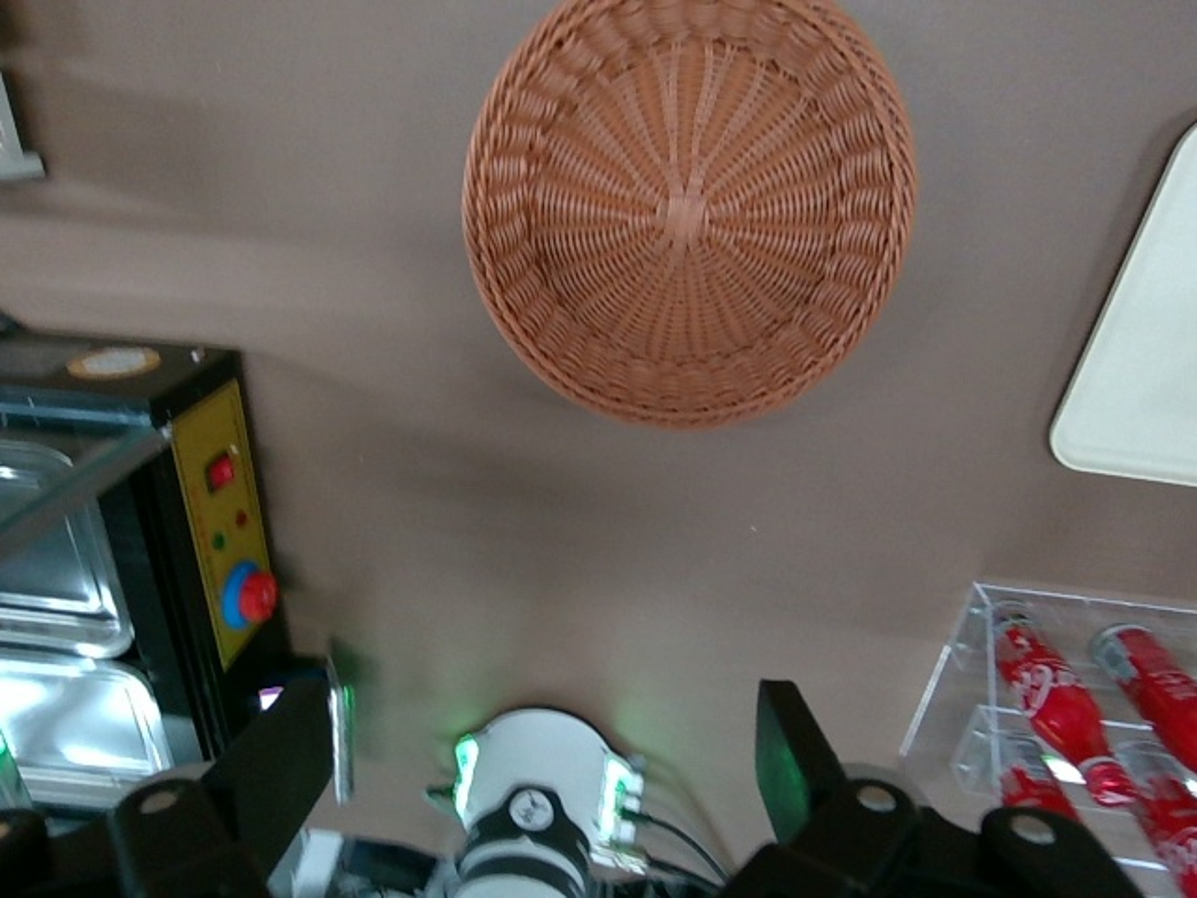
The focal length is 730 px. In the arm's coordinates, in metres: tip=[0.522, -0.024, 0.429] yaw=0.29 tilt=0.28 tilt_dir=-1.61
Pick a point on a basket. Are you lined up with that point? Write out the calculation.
Basket: pixel (691, 208)
Where the gripper would land: (635, 297)
Error right in the picture ≈ 0.039 m
Error up in the picture ≈ 0.064 m
Picture right, in the arm's axes = (cos(yaw), sin(yaw)) = (cos(0.29), sin(0.29)) = (0.958, 0.286)
Picture up, in the arm's axes = (-sin(yaw), cos(yaw)) = (-0.286, 0.958)
Move = error right × picture right + error up × picture up = 0.039 × (0.958, 0.286) + 0.064 × (-0.286, 0.958) = (0.019, 0.072) m
New position = tip + move = (0.522, -0.024) + (0.019, 0.072) = (0.541, 0.048) m
Distance to move = √(0.019² + 0.072²) = 0.074 m
Lined up (within 0.02 m)? 0.074 ≥ 0.02, so no
